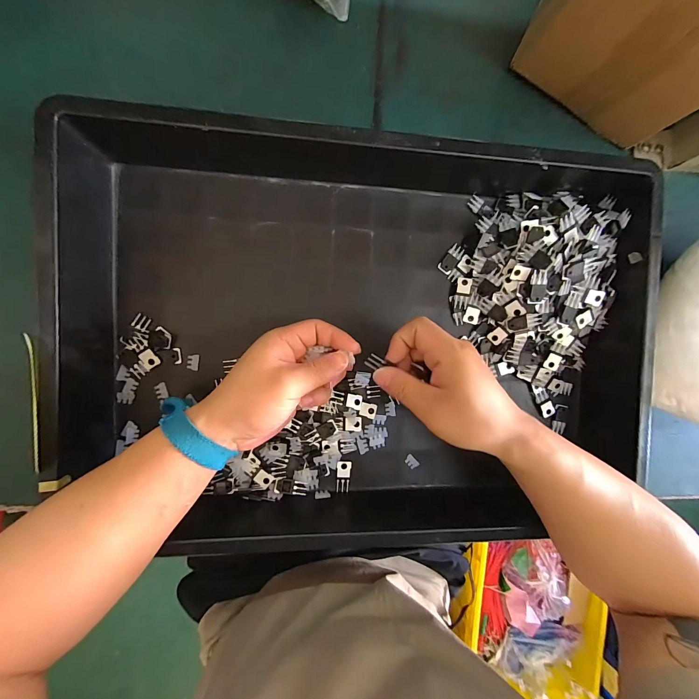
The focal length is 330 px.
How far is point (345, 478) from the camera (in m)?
0.354
